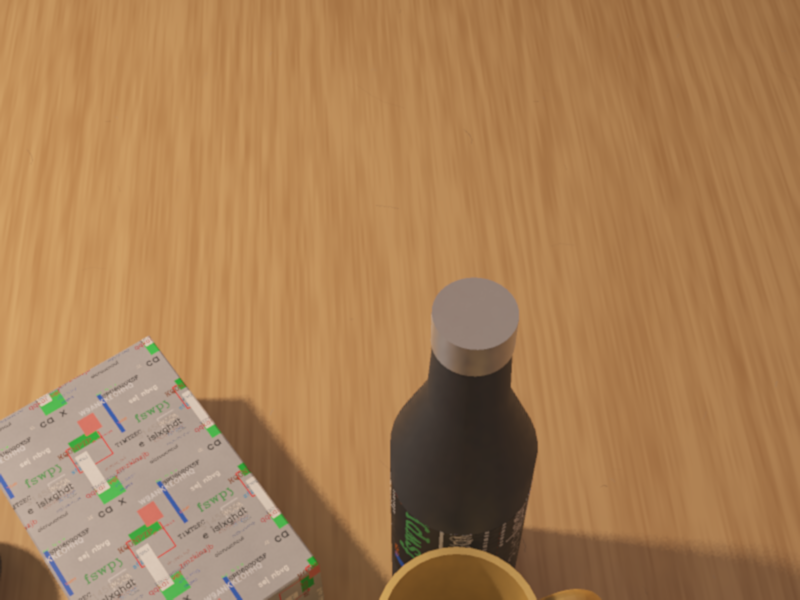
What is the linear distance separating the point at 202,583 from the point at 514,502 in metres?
0.15

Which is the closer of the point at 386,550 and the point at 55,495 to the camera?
the point at 55,495

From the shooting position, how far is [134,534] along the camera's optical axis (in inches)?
21.50

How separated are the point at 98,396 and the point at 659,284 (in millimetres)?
325

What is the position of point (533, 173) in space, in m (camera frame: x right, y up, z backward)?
(0.083, 0.079, -0.754)

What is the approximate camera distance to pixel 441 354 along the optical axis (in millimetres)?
417

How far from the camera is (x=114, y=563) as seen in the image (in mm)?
538

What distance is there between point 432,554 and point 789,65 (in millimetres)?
478

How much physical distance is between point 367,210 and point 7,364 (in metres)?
0.23

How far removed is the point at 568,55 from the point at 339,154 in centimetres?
17.6

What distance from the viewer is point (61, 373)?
26.38 inches

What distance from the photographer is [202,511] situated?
1.813 feet

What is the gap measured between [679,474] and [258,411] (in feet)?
0.74

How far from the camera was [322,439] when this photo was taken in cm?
64.6

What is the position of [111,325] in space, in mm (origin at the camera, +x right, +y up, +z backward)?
(-165, -15, -689)

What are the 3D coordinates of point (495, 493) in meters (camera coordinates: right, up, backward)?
(0.037, -0.075, -0.470)

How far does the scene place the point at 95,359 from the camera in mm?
675

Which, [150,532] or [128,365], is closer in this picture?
[150,532]

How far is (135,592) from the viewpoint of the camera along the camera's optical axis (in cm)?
53.0

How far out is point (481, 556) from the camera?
19.41 inches
